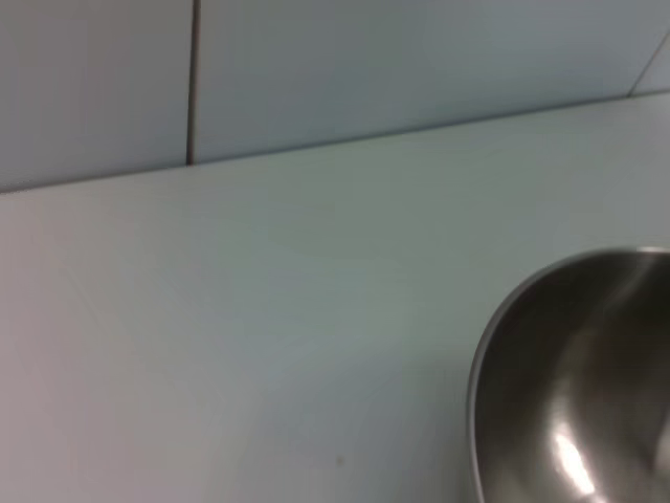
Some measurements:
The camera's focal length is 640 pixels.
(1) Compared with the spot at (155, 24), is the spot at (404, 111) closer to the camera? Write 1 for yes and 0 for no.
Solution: 0
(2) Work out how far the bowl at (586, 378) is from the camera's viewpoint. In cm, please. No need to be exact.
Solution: 28cm
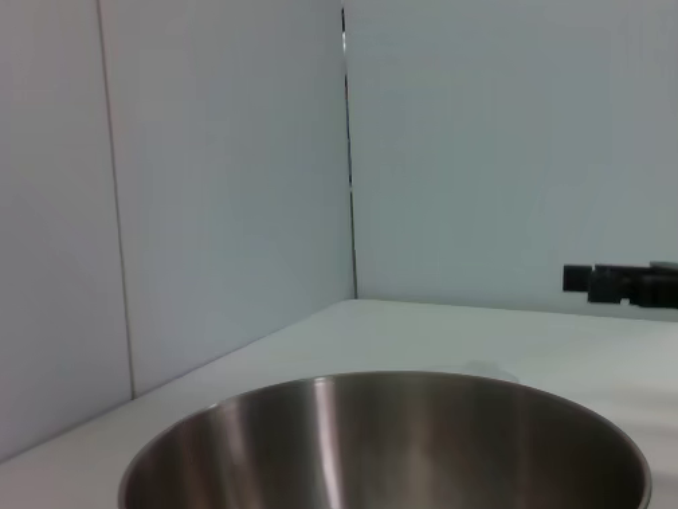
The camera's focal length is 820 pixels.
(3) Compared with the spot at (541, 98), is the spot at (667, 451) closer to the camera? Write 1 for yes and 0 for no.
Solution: 1
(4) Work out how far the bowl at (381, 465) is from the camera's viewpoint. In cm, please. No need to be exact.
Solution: 45cm
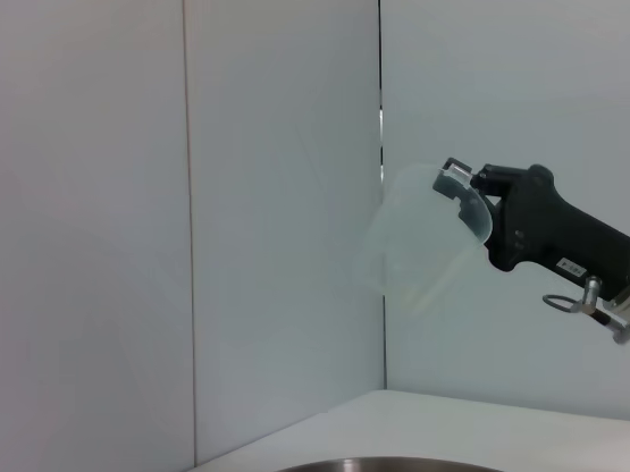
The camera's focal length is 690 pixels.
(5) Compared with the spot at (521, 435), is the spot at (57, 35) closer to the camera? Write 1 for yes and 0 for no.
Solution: 1
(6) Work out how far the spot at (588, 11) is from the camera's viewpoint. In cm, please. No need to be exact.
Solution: 89cm
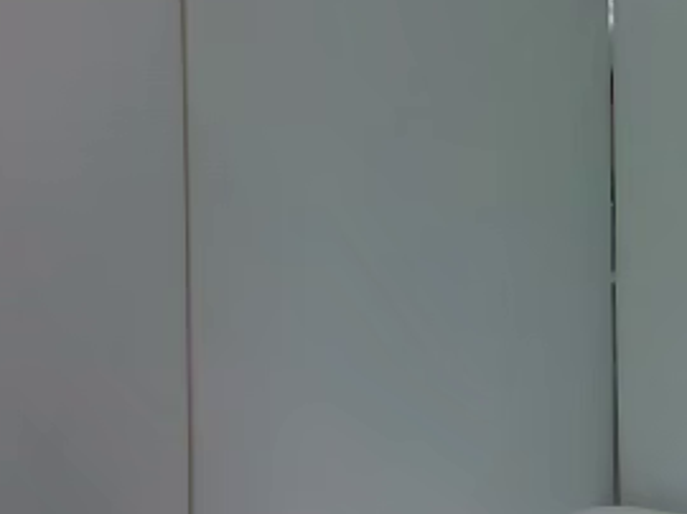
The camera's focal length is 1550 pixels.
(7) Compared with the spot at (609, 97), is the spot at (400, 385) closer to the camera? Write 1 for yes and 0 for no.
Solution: 1
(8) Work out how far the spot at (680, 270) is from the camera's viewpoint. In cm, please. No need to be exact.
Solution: 102cm
